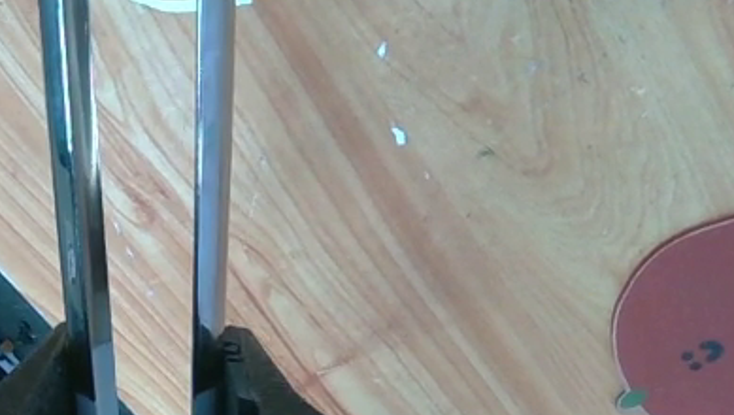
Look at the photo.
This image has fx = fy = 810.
distance from camera to the point at (295, 370)? -> 29 centimeters
What's the camera depth reading for the point at (623, 253)? -> 27 centimeters
Quick one: depth of the point at (244, 404)? -> 10 centimeters
50 centimeters: is the point at (725, 381) farther than that from the camera? -> no
camera to the point at (683, 185) distance pls -> 26 centimeters
Estimate the true distance between the point at (442, 31) and the point at (725, 381). -> 15 centimeters
